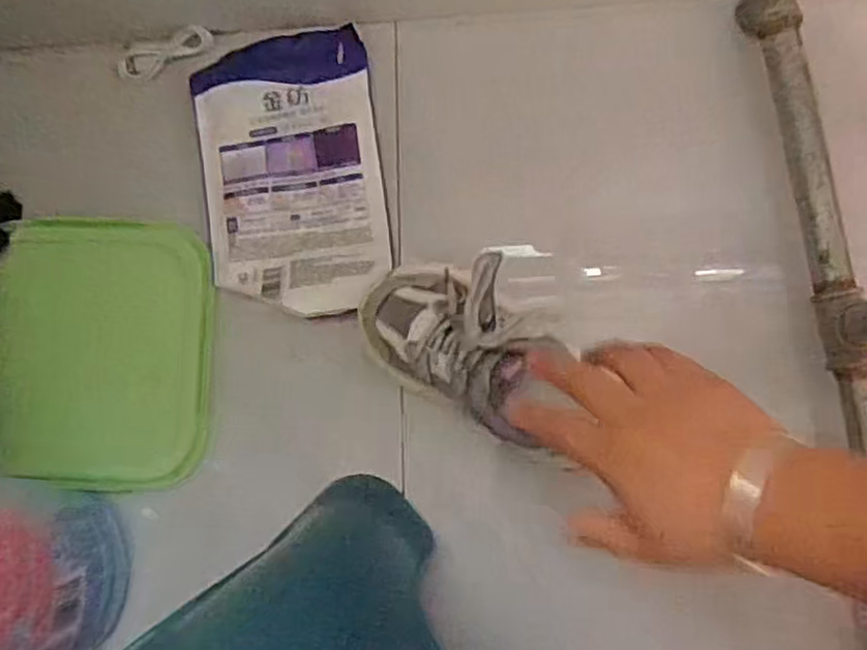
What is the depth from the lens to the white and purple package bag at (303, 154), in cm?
54.6
